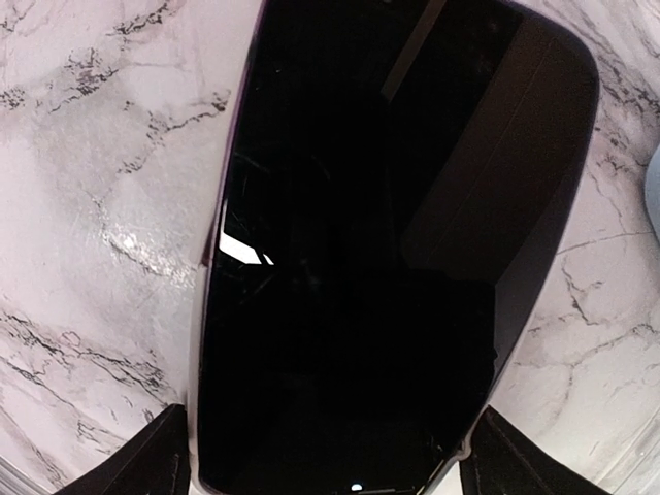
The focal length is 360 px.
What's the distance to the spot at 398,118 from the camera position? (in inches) Approx. 3.0 in.
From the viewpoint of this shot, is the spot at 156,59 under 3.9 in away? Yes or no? Yes.
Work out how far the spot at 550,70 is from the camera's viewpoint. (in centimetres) Approx. 7.2 cm.
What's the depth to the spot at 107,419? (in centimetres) Approx. 9.7 cm.
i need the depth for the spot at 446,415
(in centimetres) Approx. 9.1 cm.
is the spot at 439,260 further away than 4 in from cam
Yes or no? No.
